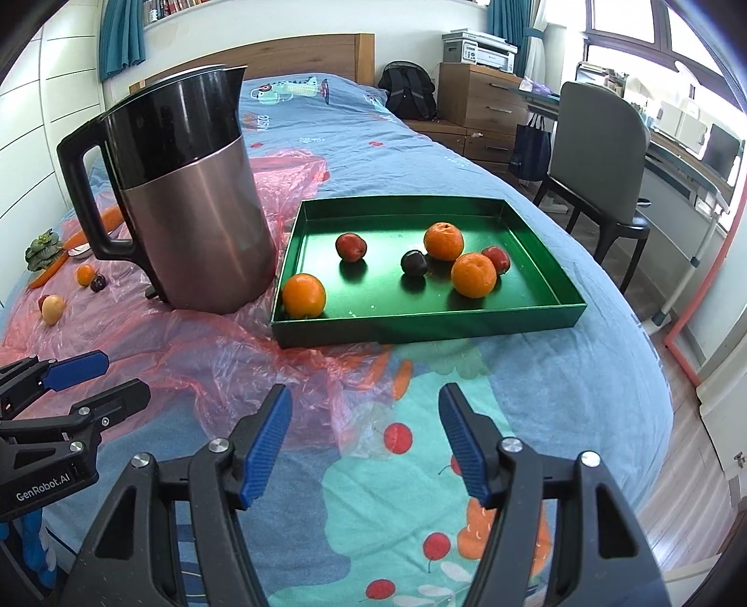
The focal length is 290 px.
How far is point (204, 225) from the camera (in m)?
0.21
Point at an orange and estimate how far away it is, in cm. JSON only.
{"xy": [473, 272], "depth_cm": 25.2}
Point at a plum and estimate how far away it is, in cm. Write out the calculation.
Location: (351, 247)
Endpoints: (339, 236), (361, 258)
Size in pixels = sqrt((361 - 339)**2 + (258 - 236)**2) = 31 px
Physical size ~ 3.4 cm
Depth = focal length * physical size / size in pixels = 290 * 3.4 / 31 = 31.8 cm
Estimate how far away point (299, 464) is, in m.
0.17
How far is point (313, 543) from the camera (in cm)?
13.6
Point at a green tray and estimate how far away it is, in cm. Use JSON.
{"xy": [374, 302], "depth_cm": 27.3}
